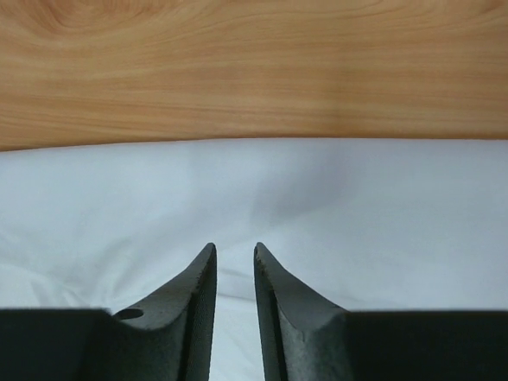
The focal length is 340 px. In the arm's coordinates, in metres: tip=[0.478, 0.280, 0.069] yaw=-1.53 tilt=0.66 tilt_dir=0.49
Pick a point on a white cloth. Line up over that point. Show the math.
White cloth: pixel (386, 224)
Spot straight below the gripper: (261, 220)
Offset right in the image ≈ 0.065 m
Offset up in the image ≈ 0.004 m
Image right, in the arm's axes = (cos(yaw), sin(yaw)) = (cos(-1.53), sin(-1.53)) = (0.041, -0.999)
Image up, in the arm's axes = (-sin(yaw), cos(yaw)) = (0.999, 0.041)
Move = offset right * image right + offset up * image up = 0.065 * (0.041, -0.999) + 0.004 * (0.999, 0.041) = (0.007, -0.065) m
Goal = tip + move = (0.478, 0.280) + (0.007, -0.065) = (0.485, 0.215) m
Distance to move = sqrt(0.007^2 + (-0.065)^2) = 0.065 m
Lined up to begin with (within 0.02 m)? 0.065 >= 0.02, so no
